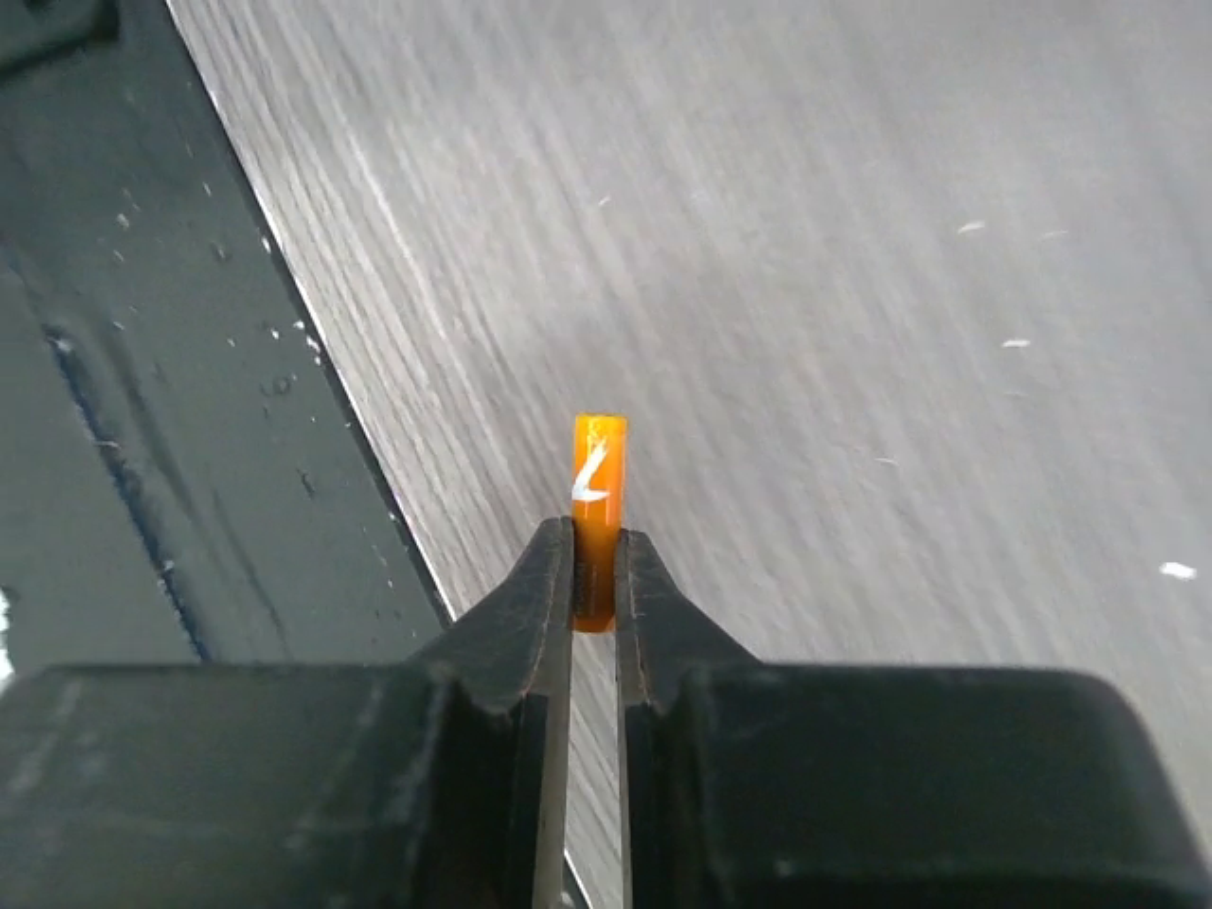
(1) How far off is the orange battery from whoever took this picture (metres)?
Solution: 0.140 metres
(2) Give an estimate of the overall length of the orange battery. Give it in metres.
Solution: 0.041 metres
